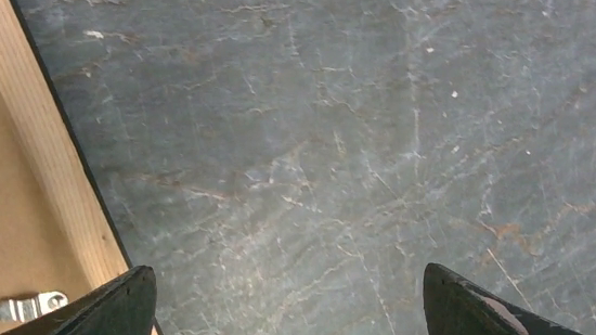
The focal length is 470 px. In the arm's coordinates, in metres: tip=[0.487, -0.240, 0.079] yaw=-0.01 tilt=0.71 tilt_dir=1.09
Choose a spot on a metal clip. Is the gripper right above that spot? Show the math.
Metal clip: at (13, 310)
Spot straight below the gripper: (237, 226)
Error right in the picture: about -0.087 m
Error up in the picture: about -0.019 m
Picture right, in the arm's axes = (cos(yaw), sin(yaw)) = (cos(-0.01), sin(-0.01)) = (1.000, -0.010)
Picture up, in the arm's axes = (-sin(yaw), cos(yaw)) = (0.010, 1.000)
Move = error right * picture right + error up * picture up = -0.087 * (1.000, -0.010) + (-0.019) * (0.010, 1.000) = (-0.087, -0.018) m
New position = tip + move = (0.487, -0.240) + (-0.087, -0.018) = (0.400, -0.258) m
Length of the move = sqrt((-0.087)^2 + (-0.018)^2) = 0.089 m
Lined up (within 0.02 m)? 0.089 >= 0.02, so no
